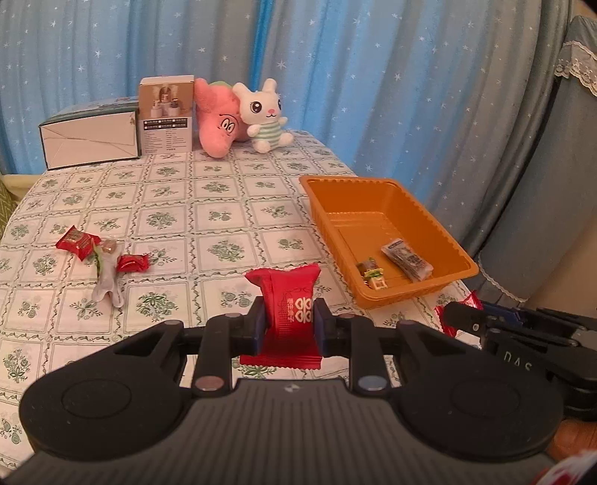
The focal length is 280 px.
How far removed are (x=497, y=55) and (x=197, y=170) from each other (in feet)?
3.88

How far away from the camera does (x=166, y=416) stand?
0.150ft

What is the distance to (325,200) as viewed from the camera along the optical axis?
500mm

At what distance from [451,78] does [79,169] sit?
1.23m

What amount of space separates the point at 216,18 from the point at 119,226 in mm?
681

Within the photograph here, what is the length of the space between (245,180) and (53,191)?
436mm

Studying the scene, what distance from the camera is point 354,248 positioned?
446mm

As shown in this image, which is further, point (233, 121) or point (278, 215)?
point (233, 121)

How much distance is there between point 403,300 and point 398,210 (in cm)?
20.2

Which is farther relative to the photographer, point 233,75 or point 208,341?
point 233,75

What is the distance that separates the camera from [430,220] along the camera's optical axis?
43.6 cm

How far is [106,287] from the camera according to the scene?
283mm

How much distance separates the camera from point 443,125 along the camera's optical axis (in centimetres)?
93.6

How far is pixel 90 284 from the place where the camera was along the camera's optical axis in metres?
0.30

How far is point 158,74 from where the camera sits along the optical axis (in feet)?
2.41

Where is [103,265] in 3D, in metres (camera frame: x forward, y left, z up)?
(0.304, 0.245, -0.038)

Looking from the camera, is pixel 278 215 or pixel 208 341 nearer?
pixel 208 341

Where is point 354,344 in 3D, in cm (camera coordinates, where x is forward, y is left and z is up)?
(8.1, -2.0, -3.4)

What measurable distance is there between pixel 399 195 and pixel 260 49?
23.50 inches

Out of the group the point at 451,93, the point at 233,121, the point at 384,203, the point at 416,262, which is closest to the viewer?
the point at 416,262

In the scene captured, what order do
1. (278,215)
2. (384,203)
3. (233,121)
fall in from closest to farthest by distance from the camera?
(278,215), (384,203), (233,121)

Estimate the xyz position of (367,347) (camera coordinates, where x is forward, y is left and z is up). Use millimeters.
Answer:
(78, -23, -34)

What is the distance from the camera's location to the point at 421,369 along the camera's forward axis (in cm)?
6.2
